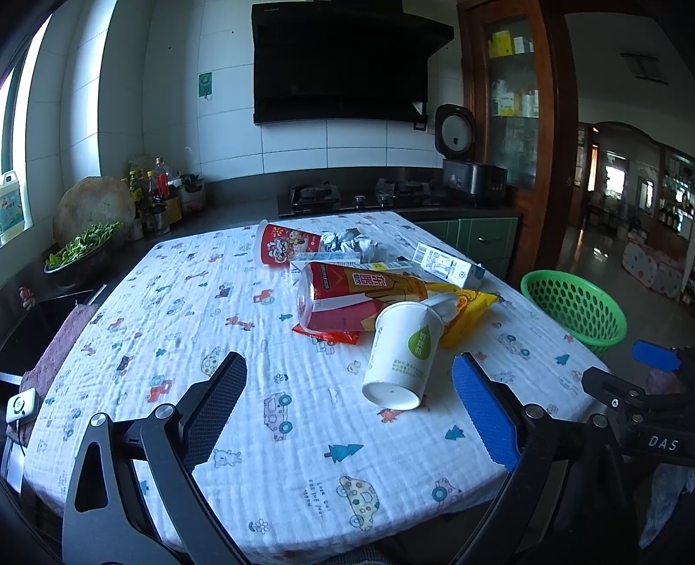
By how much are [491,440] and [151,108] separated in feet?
5.22

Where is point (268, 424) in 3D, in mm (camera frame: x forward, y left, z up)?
(210, 74, -131)

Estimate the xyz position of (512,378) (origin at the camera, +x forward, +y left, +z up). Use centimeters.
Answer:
(24.1, -17.8, -10.8)

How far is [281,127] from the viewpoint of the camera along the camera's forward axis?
112.2 cm

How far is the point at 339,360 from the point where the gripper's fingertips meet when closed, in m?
0.17

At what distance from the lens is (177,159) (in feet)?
3.37

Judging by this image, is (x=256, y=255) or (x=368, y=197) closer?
(x=256, y=255)

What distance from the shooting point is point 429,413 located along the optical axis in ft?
0.72

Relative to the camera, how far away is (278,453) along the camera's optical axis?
0.18 m

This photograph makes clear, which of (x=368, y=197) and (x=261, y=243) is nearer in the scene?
(x=261, y=243)

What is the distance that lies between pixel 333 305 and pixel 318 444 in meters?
0.13

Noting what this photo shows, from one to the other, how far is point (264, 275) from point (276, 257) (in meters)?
0.04

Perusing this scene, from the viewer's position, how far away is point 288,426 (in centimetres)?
21.0

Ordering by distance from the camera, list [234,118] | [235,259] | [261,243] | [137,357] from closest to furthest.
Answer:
[137,357] → [261,243] → [235,259] → [234,118]

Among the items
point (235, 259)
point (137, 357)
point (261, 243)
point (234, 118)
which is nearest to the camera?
point (137, 357)

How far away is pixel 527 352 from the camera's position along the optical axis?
0.27 m

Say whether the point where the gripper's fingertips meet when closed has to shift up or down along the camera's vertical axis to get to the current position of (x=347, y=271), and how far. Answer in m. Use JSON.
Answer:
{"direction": "up", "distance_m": 0.044}

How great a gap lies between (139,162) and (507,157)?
1.82 m

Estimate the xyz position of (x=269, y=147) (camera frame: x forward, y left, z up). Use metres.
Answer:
(1.158, 0.392, 0.650)

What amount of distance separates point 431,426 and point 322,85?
4.332 feet

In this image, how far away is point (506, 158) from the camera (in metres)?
1.17

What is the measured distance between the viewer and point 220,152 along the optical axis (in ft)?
3.58

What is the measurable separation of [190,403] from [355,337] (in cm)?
24.6

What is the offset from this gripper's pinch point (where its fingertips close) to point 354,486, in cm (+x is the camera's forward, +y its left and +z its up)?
(3.0, -0.3, -12.2)

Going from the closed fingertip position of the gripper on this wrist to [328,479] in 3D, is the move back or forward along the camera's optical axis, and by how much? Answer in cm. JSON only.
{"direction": "forward", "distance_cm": 3.5}

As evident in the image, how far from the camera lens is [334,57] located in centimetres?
93.7

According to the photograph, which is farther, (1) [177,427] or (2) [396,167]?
(2) [396,167]
